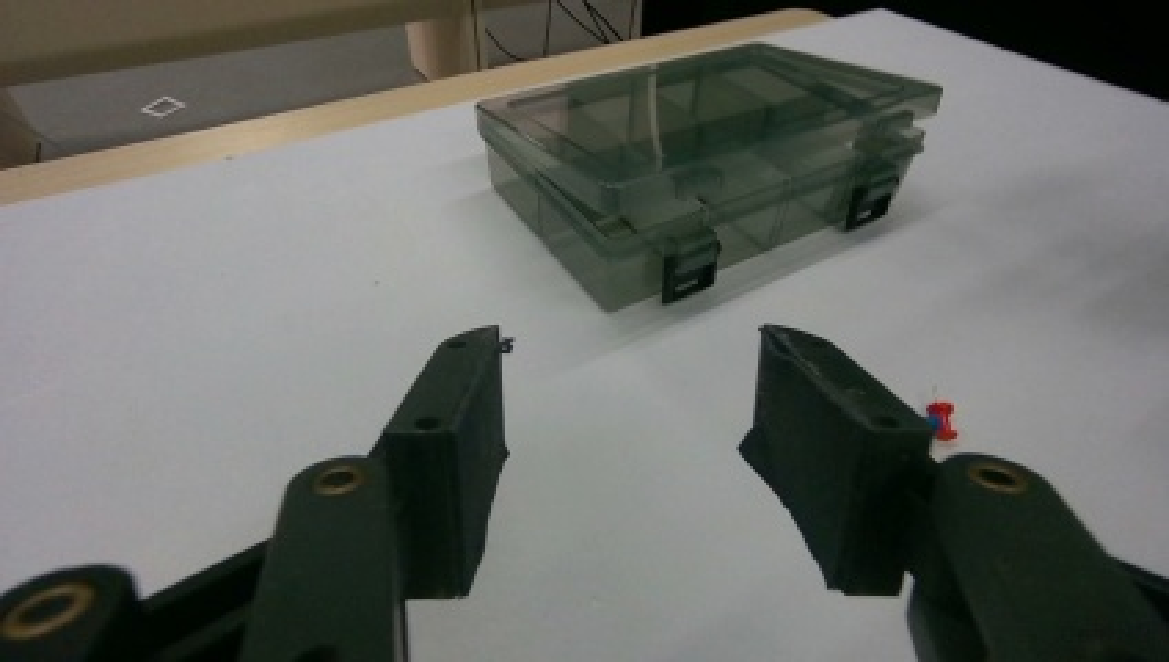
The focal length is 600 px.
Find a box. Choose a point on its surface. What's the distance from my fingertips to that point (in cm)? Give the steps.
Where the fingertips would meet: at (635, 371), depth ≈ 11.4 cm
Box: at (671, 186), depth ≈ 27.5 cm
Forward = object depth - fingertip depth = 27.5 - 11.4 = 16.1 cm
Right of the fingertips ≈ 3.0 cm
Down from the fingertips ≈ -7.4 cm
Total distance = √(forward² + right² + down²) = √(16.1² + 3.0² + (-7.4)²) = 18.0 cm
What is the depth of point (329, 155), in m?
0.364
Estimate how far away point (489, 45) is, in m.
2.220
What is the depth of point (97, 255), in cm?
28.7
